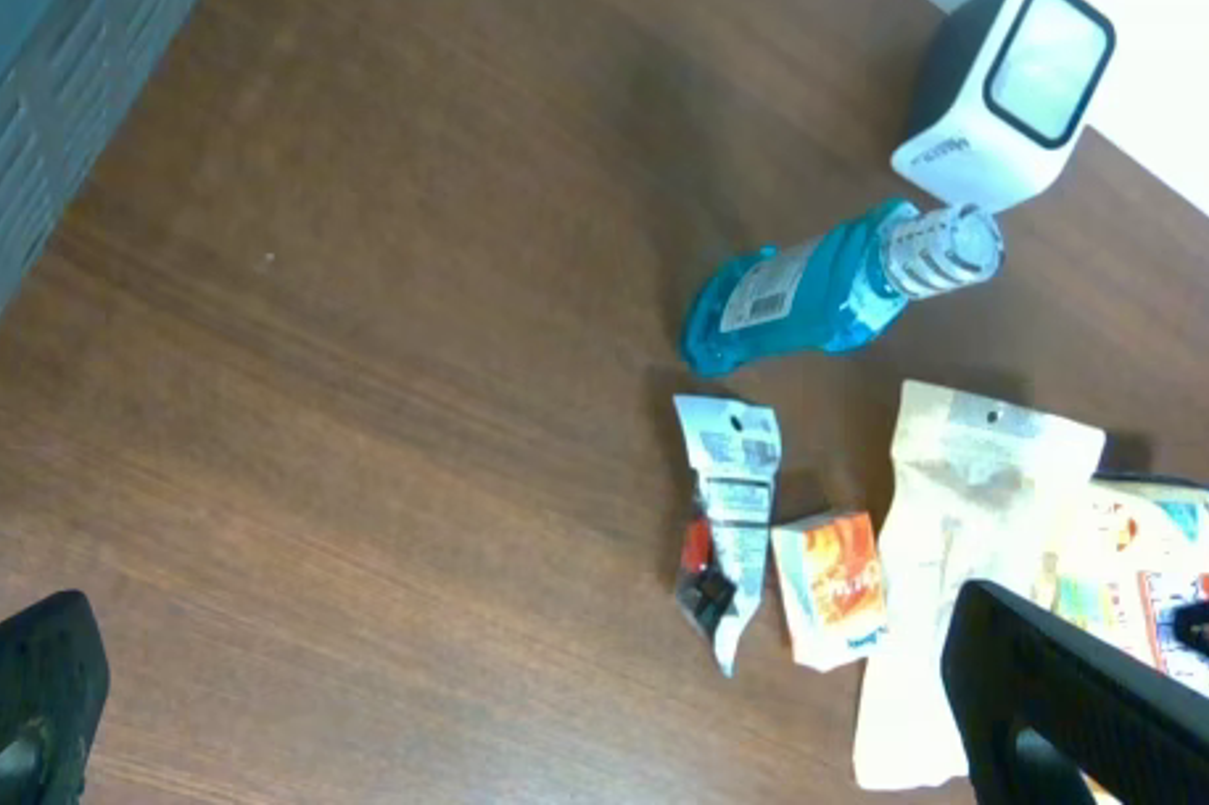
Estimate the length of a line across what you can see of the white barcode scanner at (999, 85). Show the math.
Real span: about 10.1 cm
Edges: (929, 50), (1080, 126)
Span in pixels = sqrt((1080 - 929)^2 + (126 - 50)^2) = 169 px
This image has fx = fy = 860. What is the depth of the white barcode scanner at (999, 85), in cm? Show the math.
Distance = focal length * real span / span in pixels = 860 * 10.1 / 169 = 51.4 cm
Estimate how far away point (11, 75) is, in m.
0.170
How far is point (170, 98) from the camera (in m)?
0.389
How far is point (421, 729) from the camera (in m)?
0.391
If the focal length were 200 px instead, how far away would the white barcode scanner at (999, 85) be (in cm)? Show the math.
Distance = focal length * real span / span in pixels = 200 * 10.1 / 169 = 12.0 cm
